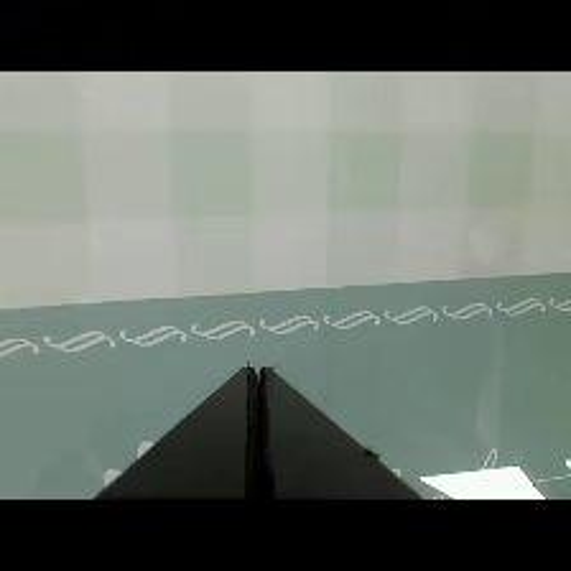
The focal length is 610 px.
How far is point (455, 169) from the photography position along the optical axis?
0.33 meters

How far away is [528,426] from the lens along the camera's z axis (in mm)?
373

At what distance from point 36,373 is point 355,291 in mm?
164

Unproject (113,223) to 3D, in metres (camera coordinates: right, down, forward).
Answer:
(-0.071, -0.034, 0.286)

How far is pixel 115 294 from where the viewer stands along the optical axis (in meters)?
0.29

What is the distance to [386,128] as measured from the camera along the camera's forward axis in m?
0.31

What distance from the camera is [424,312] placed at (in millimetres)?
338

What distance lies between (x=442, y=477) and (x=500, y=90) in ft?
0.72

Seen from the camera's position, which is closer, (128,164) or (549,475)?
(128,164)

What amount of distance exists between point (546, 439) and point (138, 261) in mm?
270

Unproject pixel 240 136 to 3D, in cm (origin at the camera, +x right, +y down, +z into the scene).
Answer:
(-1.2, -7.6, 29.3)

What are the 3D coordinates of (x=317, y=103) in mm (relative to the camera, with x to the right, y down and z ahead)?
(25, -94, 299)

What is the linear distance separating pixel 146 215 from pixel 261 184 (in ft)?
0.19

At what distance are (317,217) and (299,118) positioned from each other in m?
0.05

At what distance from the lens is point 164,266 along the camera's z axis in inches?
11.66

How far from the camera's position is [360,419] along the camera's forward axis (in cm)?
34.1

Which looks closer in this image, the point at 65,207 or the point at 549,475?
the point at 65,207

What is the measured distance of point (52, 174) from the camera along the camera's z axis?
27.5 centimetres

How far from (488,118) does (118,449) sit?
258 millimetres

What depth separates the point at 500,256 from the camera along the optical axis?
1.127 ft
